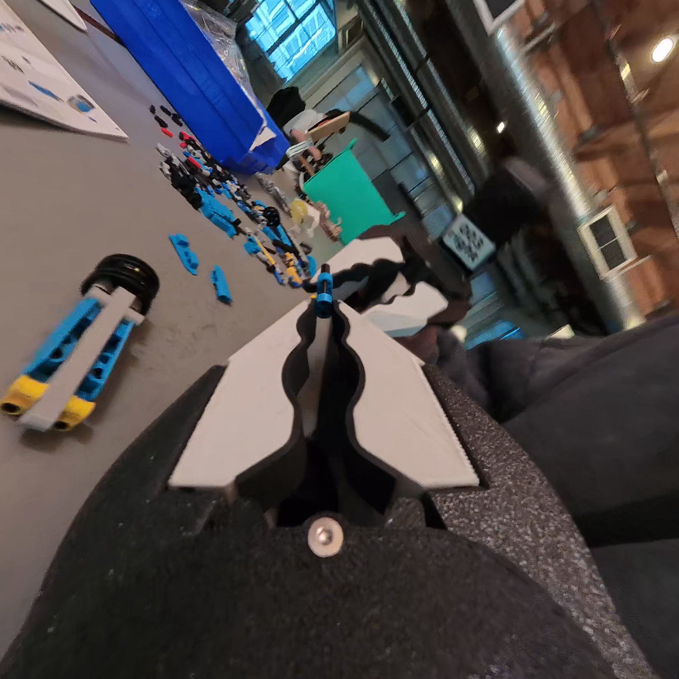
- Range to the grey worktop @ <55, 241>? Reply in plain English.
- It's 16.3 cm away.
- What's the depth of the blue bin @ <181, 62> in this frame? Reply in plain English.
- The depth is 44.1 cm.
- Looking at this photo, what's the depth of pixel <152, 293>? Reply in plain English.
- The depth is 16.9 cm.
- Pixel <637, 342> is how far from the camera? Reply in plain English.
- Depth: 29.9 cm.
